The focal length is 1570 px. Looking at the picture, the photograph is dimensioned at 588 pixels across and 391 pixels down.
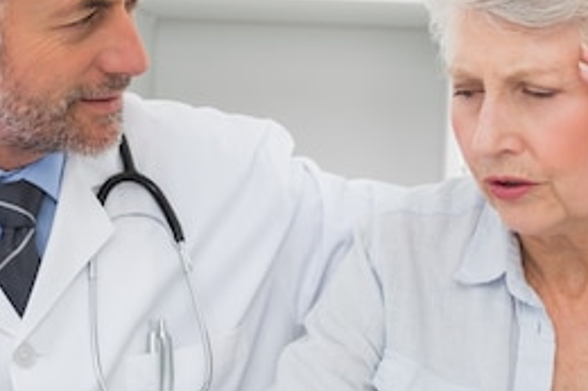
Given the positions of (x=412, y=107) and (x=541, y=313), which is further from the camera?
(x=412, y=107)

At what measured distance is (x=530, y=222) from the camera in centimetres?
136

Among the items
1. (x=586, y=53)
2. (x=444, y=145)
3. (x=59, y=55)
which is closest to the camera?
(x=586, y=53)

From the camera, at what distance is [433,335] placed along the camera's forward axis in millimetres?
1425

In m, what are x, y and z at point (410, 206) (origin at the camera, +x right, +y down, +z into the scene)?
(0.11, 0.01, 1.53)

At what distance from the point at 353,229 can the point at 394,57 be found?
0.80 metres

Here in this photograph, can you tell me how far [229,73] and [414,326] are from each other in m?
1.10

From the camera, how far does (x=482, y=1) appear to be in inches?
52.5

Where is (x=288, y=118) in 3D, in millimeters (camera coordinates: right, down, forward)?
(-9, -121, 2461)

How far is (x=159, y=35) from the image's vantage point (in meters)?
2.47

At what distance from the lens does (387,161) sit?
2450 mm

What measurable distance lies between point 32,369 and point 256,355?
258mm

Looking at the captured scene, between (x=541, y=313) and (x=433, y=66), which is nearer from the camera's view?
(x=541, y=313)

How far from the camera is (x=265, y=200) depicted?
1739 mm

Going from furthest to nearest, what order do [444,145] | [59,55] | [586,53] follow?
[444,145], [59,55], [586,53]

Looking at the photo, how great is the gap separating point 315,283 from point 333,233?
0.20 ft

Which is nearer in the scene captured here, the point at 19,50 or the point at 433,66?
the point at 19,50

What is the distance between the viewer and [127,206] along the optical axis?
1670mm

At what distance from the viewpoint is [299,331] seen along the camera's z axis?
1718 mm

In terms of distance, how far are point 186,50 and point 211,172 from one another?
750mm

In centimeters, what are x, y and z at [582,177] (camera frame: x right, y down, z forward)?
(25, -2, 135)

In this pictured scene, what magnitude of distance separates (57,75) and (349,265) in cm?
38

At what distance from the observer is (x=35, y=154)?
1.66 metres
